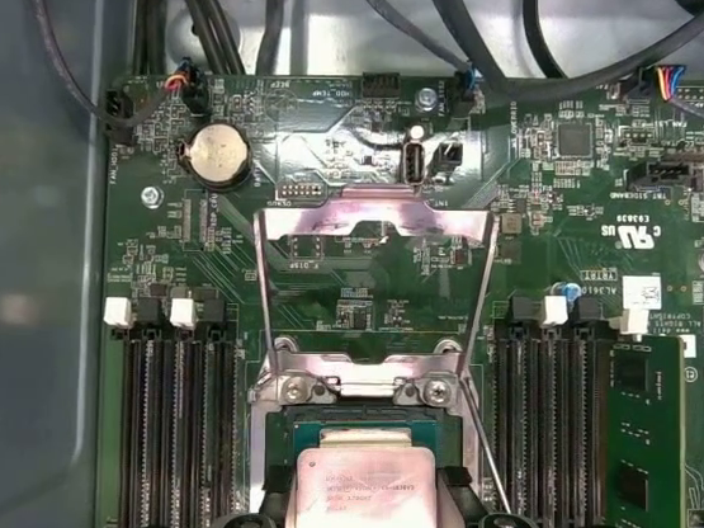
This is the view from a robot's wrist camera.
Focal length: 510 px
Not the length, the width: how wide is the chip at <573, 135> in inches?

0.5 inches

Estimate the real-world distance between the green circuit board at <371, 293> and the chip at <573, 135>. I need it in inches.

3.5 inches

Camera-to-green circuit board at <371, 293> range in inches?

6.7 inches

